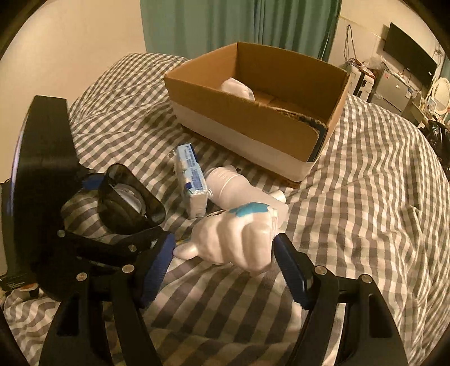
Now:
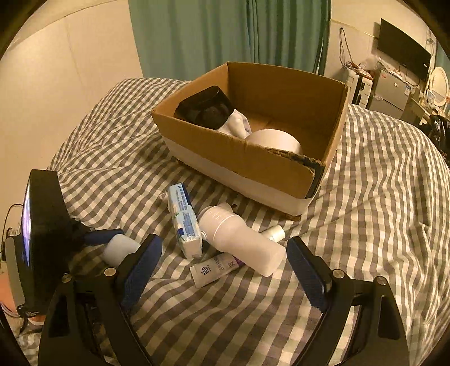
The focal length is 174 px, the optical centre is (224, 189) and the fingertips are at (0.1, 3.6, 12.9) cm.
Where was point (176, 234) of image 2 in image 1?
[182, 191]
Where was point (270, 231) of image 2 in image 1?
[271, 195]
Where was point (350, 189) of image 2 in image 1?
[346, 165]
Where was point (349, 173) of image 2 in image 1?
[345, 152]
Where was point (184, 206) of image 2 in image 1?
[193, 163]
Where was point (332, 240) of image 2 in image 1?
[330, 206]
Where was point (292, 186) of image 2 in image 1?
[296, 148]
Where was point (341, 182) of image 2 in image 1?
[338, 159]
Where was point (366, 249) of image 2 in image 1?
[362, 217]
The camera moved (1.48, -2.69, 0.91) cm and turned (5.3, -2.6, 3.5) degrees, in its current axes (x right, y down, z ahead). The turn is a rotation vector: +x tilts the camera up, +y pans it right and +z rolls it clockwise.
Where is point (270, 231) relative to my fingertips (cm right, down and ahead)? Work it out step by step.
Same point in image 1: (271, 195)
Lens distortion: too large to triangulate
Depth by eye ≈ 19.3 cm
Right of the camera ≈ 5.4 cm
Down from the camera ≈ 4.9 cm
Offset = (right, down, depth) − fingertips = (5.4, 4.9, 19.3) − (0.1, 3.6, 12.9) = (5.3, 1.3, 6.4) cm
Between the fingers? no
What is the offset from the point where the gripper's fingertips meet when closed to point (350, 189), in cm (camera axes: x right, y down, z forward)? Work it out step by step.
Same point in image 1: (346, 165)
Lens distortion: too large to triangulate
Depth by eye ≈ 18.9 cm
Right of the camera ≈ 17.0 cm
Down from the camera ≈ 0.1 cm
Offset = (right, down, depth) − fingertips = (17.0, 0.1, 18.9) − (0.1, 3.6, 12.9) = (16.9, -3.5, 6.0) cm
Between the fingers? no
